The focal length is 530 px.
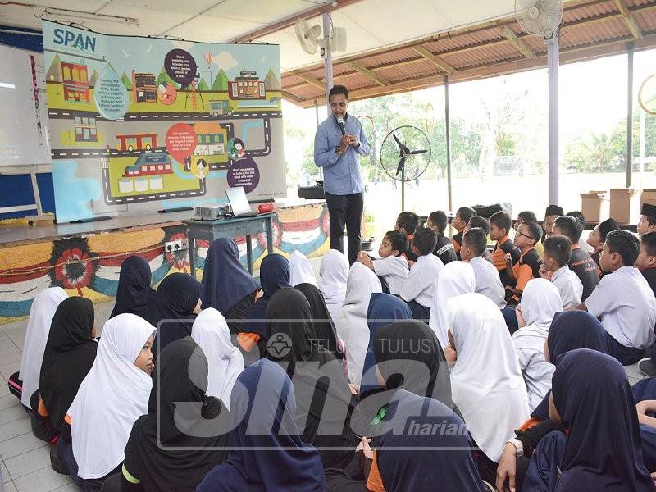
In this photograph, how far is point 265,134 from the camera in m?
6.56

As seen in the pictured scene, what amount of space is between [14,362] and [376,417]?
312 centimetres

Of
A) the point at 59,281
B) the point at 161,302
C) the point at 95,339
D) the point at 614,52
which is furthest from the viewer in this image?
the point at 614,52

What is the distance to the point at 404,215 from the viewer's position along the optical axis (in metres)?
4.45

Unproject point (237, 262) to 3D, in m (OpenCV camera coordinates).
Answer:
(-0.56, 0.10, 3.28)

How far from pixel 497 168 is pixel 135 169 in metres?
6.80

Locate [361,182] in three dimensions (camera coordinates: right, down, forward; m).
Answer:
(0.30, -0.57, 4.75)

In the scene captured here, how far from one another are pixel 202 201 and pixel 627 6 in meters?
4.85

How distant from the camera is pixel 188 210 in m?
6.15

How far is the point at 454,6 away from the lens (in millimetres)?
5492

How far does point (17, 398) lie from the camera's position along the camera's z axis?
3111 millimetres

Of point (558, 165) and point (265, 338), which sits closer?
point (265, 338)

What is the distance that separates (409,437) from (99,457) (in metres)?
1.28

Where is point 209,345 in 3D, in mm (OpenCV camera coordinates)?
(-512, 430, 2295)

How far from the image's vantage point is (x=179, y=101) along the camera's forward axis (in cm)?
605

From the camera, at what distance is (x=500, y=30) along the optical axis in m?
5.97

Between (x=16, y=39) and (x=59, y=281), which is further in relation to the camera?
(x=16, y=39)

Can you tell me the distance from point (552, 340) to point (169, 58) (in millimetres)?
5318

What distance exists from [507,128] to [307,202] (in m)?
5.23

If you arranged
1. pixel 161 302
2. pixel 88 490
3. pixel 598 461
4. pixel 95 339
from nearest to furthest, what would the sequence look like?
pixel 598 461
pixel 88 490
pixel 95 339
pixel 161 302

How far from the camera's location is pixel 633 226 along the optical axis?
5.21 metres

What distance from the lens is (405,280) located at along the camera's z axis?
356 centimetres

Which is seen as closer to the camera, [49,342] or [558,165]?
[49,342]
